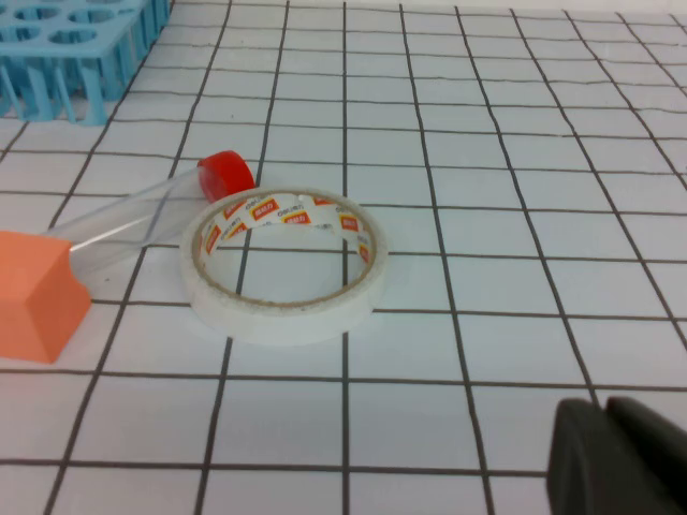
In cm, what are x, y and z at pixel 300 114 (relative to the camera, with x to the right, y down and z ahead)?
(-2.3, -9.7, 41.5)

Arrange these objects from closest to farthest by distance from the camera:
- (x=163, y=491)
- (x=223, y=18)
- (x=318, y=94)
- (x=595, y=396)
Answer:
1. (x=163, y=491)
2. (x=595, y=396)
3. (x=318, y=94)
4. (x=223, y=18)

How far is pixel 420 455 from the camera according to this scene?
0.759ft

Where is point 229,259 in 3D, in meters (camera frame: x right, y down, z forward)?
(-0.050, -0.003, 0.307)

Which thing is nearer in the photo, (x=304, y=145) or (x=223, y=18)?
(x=304, y=145)

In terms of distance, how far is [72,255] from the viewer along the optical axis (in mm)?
303

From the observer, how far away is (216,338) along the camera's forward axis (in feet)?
0.884

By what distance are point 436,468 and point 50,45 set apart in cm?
30.6

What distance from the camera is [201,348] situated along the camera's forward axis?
26.5cm

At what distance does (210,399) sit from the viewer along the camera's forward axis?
0.809ft

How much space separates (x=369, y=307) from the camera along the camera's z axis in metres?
0.273

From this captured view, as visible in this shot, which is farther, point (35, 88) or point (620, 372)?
point (35, 88)

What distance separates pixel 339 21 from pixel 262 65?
10.1 cm

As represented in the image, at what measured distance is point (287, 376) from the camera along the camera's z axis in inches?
10.07

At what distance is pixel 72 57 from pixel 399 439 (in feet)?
0.956

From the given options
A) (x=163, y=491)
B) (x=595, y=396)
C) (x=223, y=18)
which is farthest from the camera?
(x=223, y=18)

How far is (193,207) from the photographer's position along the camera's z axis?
33.4 cm

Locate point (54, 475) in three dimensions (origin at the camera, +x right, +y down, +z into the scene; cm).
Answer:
(-9.5, 7.2, 22.1)

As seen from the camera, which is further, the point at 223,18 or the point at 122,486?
the point at 223,18

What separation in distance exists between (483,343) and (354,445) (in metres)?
0.075

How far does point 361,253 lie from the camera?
1.025 ft

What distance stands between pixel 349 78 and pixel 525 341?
253 mm

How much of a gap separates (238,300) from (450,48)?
32.5 centimetres
